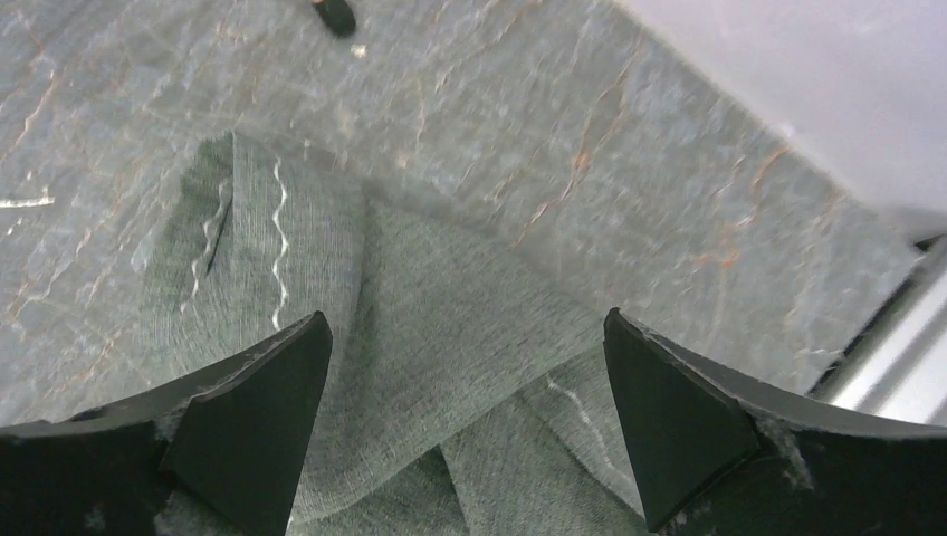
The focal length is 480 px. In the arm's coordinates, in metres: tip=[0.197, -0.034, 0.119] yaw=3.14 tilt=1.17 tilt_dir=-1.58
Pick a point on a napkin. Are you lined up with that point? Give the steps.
Napkin: at (436, 357)
Where the gripper would land if it went straight down: (467, 354)
Offset right in the picture ≈ -0.016 m
Offset up in the picture ≈ -0.001 m
Picture right, in the arm's axes = (cos(yaw), sin(yaw)) = (cos(3.14), sin(3.14)) = (-1.000, 0.002)
Picture up, in the arm's axes = (-sin(yaw), cos(yaw)) = (-0.002, -1.000)
Move = offset right · picture right + offset up · picture up = -0.016 · (-1.000, 0.002) + (-0.001) · (-0.002, -1.000) = (0.016, 0.001) m
Goal = tip + move = (0.197, -0.034) + (0.016, 0.001) = (0.213, -0.033) m
Distance to move = √(0.016² + 0.001²) = 0.016 m
Lined up (within 0.02 m)? 0.016 < 0.02, so yes
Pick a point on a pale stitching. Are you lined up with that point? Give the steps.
Pale stitching: at (284, 242)
Where the gripper would land if it went straight down: (467, 354)
Offset right in the picture ≈ -0.089 m
Offset up in the picture ≈ 0.053 m
Picture right, in the arm's axes = (cos(yaw), sin(yaw)) = (cos(3.14), sin(3.14)) = (-1.000, 0.002)
Picture up, in the arm's axes = (-sin(yaw), cos(yaw)) = (-0.002, -1.000)
Move = offset right · picture right + offset up · picture up = -0.089 · (-1.000, 0.002) + 0.053 · (-0.002, -1.000) = (0.089, -0.053) m
Goal = tip + move = (0.197, -0.034) + (0.089, -0.053) = (0.286, -0.087) m
Distance to move = √(0.089² + (-0.053)²) = 0.104 m
Lined up (within 0.02 m)? 0.104 ≥ 0.02, so no
